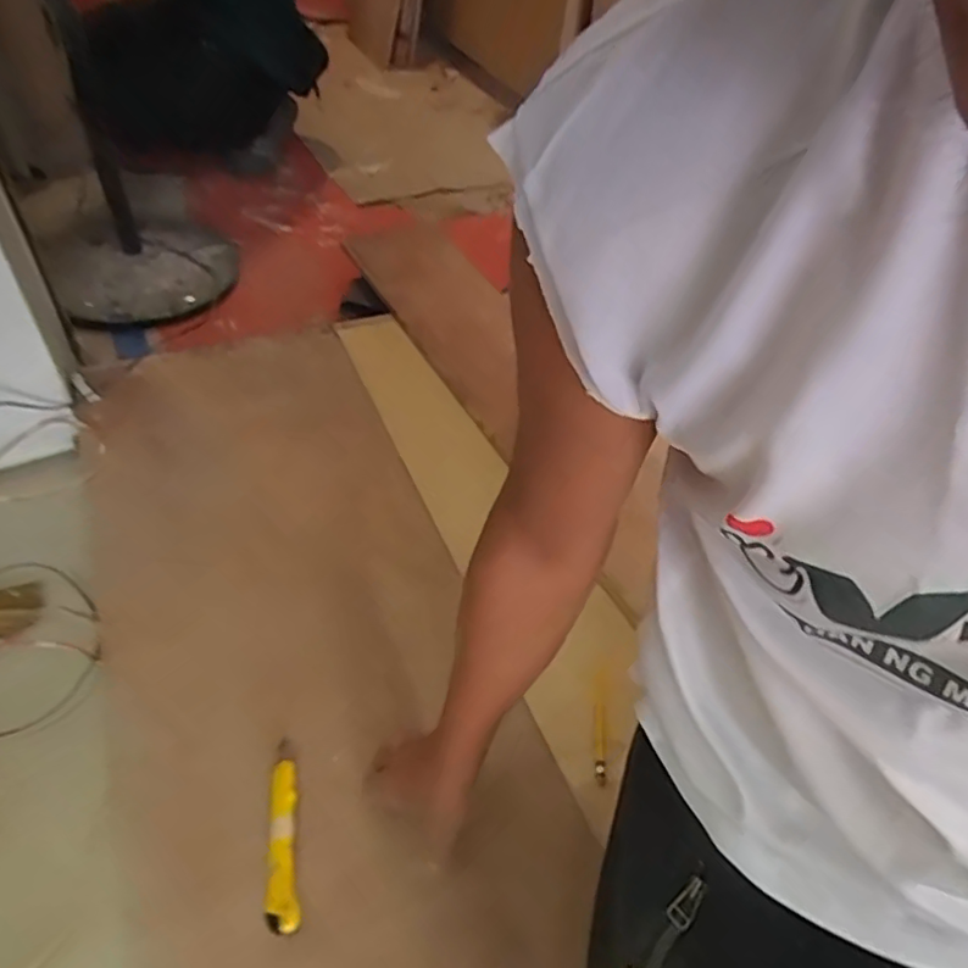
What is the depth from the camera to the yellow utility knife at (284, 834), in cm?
63.4
